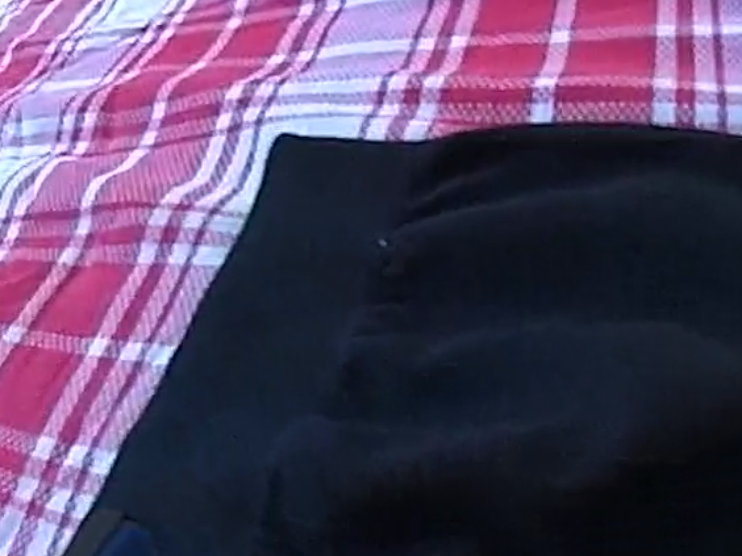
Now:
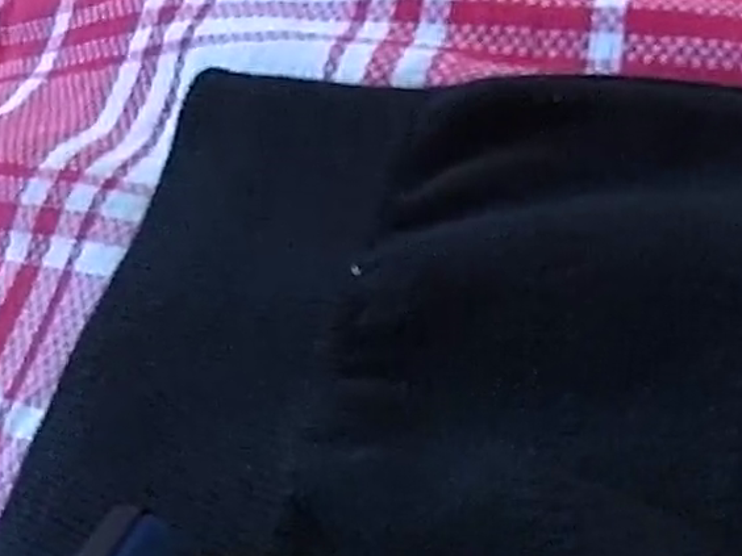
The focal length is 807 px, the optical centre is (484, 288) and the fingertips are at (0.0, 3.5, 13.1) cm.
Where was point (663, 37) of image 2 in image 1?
[579, 103]
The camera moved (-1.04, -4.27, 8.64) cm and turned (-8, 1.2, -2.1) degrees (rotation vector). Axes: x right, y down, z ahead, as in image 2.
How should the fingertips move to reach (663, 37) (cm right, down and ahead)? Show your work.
Same point in image 1: (579, 103)
Lens distortion: too large to triangulate
Estimated depth ≈ 17.5 cm
Right of the camera ≈ 4.1 cm
Down from the camera ≈ -5.8 cm
Offset = (right, down, depth) − fingertips = (4.1, -5.8, 17.5) − (0.0, 3.5, 13.1) = (4.1, -9.3, 4.4) cm
Would the fingertips close on that exact spot? no
